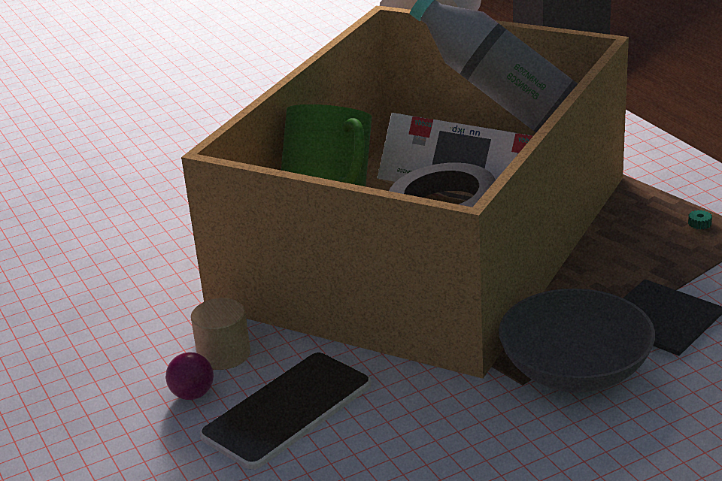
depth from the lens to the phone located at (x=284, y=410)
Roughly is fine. 1.1 meters, roughly.
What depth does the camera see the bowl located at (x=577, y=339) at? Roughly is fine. It's 1.2 meters away.
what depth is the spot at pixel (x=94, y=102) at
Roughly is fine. I'd estimate 1.7 meters.
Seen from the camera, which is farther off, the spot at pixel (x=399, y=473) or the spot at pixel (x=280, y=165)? It would be the spot at pixel (x=280, y=165).
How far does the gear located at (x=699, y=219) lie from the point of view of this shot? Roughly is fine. 1.4 meters from the camera.
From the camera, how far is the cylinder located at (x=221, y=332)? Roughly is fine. The cylinder located at (x=221, y=332) sits about 1.2 meters away.
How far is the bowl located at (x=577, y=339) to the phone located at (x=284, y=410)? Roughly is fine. approx 0.3 meters
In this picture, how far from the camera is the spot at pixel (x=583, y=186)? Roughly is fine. About 1.3 meters from the camera.
